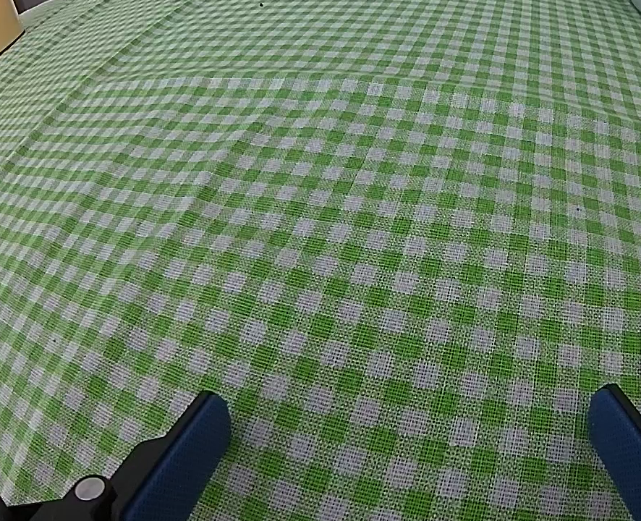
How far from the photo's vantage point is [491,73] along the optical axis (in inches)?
8.15

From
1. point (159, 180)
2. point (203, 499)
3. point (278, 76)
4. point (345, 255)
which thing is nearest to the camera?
point (203, 499)

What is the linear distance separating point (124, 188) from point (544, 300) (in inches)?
7.29

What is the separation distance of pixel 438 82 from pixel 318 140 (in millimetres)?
72

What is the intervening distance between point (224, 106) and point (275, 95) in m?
0.03

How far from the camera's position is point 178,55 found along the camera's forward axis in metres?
0.28

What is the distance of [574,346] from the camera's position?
0.382ft

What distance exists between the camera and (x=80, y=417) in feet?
0.43

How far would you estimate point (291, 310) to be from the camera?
14.2 centimetres

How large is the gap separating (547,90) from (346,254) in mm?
140

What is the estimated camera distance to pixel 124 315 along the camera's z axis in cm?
15.2

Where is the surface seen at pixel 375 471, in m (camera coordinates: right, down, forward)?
(0.013, 0.056, 0.108)

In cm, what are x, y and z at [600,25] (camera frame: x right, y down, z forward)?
(18.6, -16.9, 23.3)

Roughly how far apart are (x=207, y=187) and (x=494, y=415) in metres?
0.14

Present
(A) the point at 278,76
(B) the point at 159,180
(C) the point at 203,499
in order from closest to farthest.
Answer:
(C) the point at 203,499 < (B) the point at 159,180 < (A) the point at 278,76

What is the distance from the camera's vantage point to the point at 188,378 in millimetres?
133

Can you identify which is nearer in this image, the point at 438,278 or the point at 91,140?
the point at 438,278

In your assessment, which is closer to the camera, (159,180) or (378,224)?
(378,224)

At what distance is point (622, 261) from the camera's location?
130 mm

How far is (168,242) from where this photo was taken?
17.0 cm

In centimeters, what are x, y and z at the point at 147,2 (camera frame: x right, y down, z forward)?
(-19.8, -26.9, 39.4)

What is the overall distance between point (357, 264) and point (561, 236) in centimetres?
7.3

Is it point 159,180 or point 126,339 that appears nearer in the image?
point 126,339
